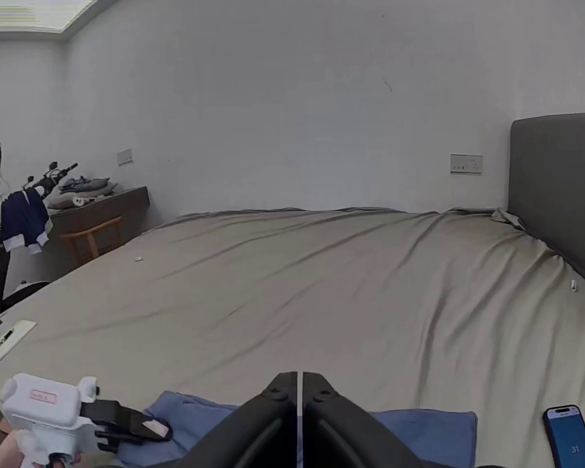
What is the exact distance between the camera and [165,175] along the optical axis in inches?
68.03

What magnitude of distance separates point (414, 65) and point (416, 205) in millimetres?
718

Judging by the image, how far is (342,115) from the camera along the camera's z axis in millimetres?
1319

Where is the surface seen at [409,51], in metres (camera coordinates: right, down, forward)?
(0.559, -0.912, 1.106)

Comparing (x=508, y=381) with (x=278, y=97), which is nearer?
(x=508, y=381)

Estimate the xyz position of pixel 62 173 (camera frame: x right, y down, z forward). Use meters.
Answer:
(-1.358, -0.394, 1.262)

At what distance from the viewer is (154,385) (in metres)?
0.390

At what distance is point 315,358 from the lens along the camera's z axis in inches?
17.14

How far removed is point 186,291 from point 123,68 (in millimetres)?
1849

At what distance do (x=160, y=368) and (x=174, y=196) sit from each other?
1.526 metres

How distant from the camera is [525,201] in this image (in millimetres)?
948

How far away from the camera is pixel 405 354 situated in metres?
0.416

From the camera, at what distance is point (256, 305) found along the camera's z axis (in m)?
0.620

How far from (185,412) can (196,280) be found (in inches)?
19.52

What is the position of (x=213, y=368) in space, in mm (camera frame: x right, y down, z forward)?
(-140, 231, 432)

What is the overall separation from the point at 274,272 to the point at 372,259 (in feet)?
0.962

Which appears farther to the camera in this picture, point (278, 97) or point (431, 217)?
point (278, 97)

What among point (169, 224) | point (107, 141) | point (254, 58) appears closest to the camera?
point (254, 58)

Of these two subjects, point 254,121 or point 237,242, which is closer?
point 237,242

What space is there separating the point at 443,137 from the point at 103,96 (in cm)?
231.5

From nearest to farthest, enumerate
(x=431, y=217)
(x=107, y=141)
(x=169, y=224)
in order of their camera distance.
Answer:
(x=431, y=217) → (x=169, y=224) → (x=107, y=141)

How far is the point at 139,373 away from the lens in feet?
1.371

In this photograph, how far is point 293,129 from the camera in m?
1.414
